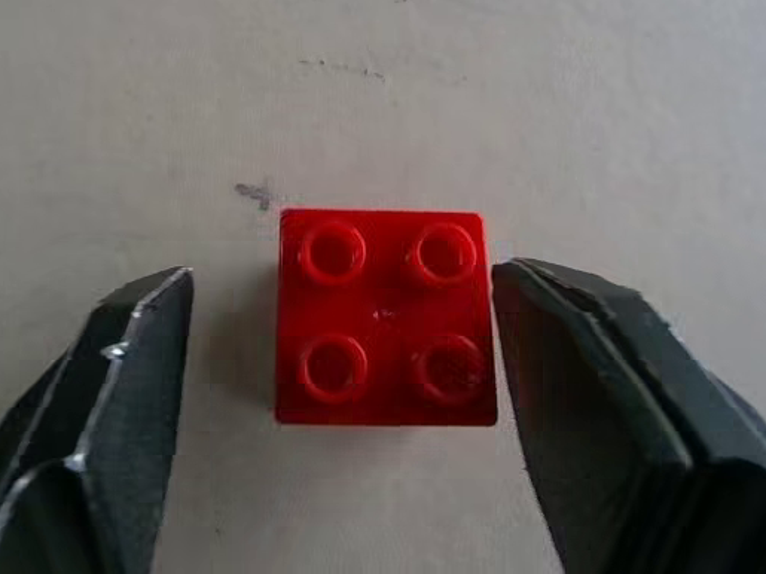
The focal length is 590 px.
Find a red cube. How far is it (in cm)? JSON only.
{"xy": [383, 315], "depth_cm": 9.6}
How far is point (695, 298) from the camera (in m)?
0.120
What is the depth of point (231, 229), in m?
0.119
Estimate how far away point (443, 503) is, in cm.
10.2
